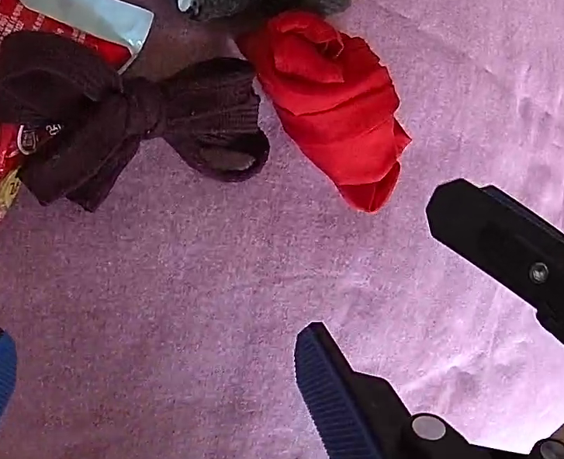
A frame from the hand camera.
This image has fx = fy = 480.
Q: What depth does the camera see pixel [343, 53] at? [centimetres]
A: 16.0 cm.
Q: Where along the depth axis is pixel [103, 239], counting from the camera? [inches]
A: 6.5 in.
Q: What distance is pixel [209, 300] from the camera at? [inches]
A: 7.6 in.
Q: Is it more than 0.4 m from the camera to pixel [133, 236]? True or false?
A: False.
